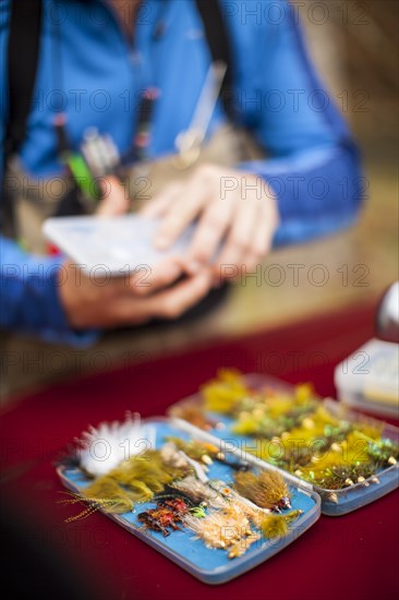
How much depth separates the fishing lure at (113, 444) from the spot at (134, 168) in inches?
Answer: 7.1 in.
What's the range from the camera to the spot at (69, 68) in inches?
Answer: 28.6 in.
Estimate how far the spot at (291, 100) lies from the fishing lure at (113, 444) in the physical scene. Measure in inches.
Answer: 15.3 in.
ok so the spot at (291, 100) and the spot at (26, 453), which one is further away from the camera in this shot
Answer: The spot at (291, 100).
